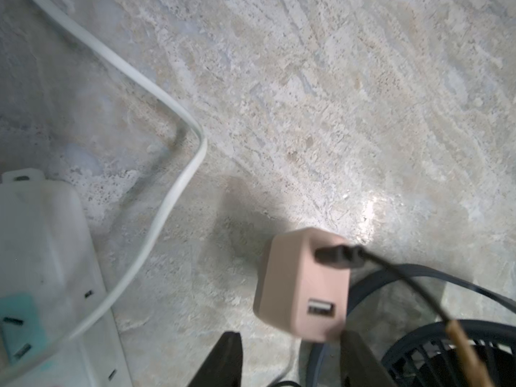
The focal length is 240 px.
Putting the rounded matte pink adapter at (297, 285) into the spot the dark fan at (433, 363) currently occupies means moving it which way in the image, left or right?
right
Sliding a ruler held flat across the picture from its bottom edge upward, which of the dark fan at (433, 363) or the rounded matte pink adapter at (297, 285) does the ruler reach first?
the dark fan
